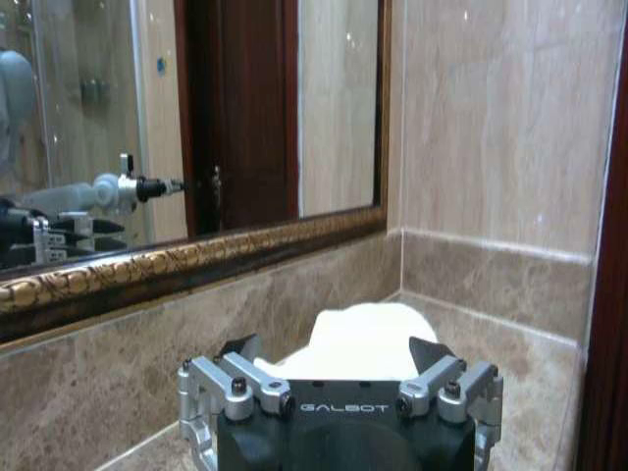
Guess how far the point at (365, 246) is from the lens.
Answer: Approximately 67.8 centimetres.
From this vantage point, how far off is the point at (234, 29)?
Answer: Approximately 133.3 centimetres.
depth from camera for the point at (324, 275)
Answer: Approximately 58.8 centimetres.
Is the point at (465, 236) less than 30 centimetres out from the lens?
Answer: No.
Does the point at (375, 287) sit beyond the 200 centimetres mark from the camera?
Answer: No.
